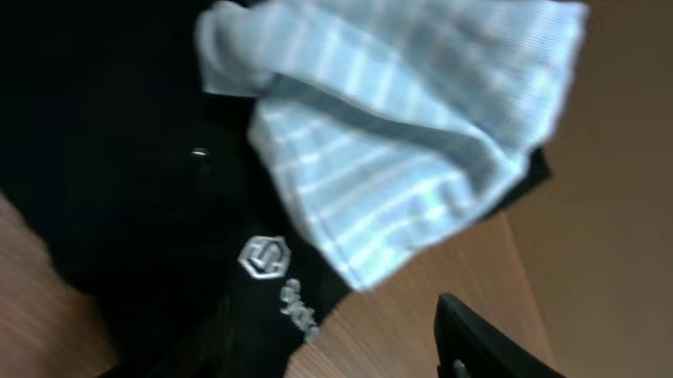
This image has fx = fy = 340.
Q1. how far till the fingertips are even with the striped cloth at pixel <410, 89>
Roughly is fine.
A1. 5 cm

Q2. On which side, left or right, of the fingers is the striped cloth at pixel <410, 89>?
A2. right

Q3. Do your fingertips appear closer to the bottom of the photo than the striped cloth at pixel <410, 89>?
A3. yes

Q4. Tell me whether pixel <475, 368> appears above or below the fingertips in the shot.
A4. below

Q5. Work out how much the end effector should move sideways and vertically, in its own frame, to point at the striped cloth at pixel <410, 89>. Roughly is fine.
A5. right by 3 cm, up by 5 cm

